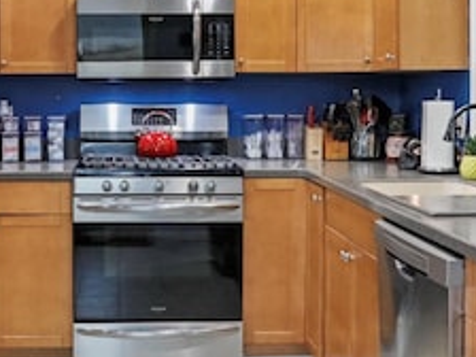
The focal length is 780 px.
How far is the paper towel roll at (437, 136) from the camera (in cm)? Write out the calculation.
Edges: (437, 97), (437, 173)
True size ~ 33.4 cm
Size in the image = 173 - 97 = 76 px
Distance from the camera = focal length * true size / size in the image = 780 * 33.4 / 76 = 342.8 cm
